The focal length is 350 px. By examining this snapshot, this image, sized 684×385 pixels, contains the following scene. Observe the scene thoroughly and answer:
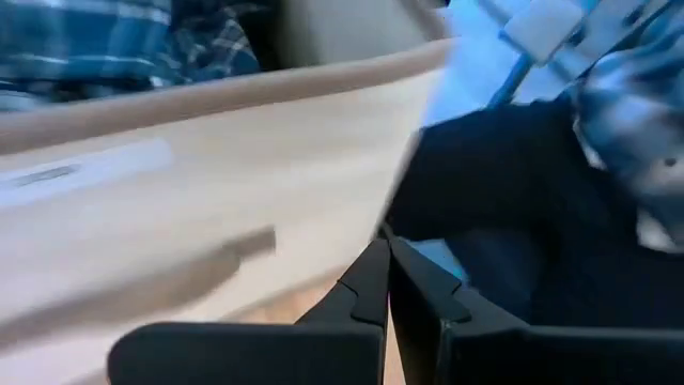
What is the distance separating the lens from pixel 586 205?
47.5cm

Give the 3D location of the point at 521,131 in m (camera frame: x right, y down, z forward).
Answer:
(0.261, -0.097, 0.511)

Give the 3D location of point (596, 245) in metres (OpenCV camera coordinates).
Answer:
(0.343, 0.067, 0.467)

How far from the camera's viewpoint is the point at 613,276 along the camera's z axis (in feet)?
1.466

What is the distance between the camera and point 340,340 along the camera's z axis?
0.111 feet

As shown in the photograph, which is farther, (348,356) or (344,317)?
(344,317)

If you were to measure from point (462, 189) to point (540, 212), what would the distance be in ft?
0.380

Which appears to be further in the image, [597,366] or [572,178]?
[572,178]

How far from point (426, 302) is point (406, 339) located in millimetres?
18

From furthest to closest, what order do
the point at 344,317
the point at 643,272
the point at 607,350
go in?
the point at 643,272 > the point at 344,317 > the point at 607,350

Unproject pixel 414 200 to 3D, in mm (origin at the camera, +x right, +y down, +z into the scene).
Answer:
(101, 6, 508)

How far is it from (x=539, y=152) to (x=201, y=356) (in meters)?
0.556

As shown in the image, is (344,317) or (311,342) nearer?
(311,342)

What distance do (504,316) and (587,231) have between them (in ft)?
1.684

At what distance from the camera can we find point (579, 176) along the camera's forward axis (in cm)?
48.7

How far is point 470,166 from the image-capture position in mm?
499

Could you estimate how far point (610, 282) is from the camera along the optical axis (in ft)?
1.462

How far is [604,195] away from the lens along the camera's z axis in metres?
0.473

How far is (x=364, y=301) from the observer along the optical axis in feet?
0.215

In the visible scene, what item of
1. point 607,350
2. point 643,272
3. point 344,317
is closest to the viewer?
point 607,350

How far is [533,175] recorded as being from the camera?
0.494 m
